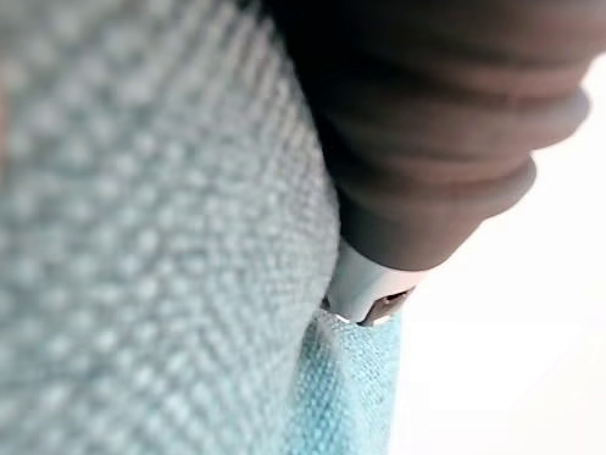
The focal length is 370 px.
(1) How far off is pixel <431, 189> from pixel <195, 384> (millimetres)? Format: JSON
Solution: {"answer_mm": 48}
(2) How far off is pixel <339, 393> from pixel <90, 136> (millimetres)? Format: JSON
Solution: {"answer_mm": 71}
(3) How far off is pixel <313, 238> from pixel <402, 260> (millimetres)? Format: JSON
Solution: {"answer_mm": 20}
